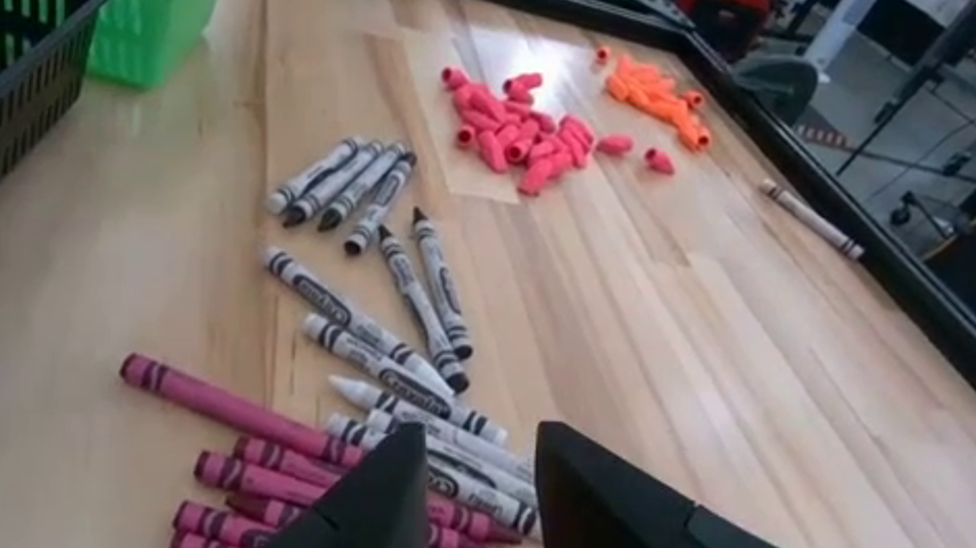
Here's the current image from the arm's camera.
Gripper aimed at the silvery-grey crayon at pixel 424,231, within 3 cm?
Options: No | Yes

Yes

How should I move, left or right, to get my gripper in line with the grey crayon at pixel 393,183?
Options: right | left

left

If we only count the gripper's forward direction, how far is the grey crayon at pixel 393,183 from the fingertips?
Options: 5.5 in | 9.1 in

9.1 in

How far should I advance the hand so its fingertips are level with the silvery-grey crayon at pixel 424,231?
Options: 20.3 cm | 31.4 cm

20.3 cm

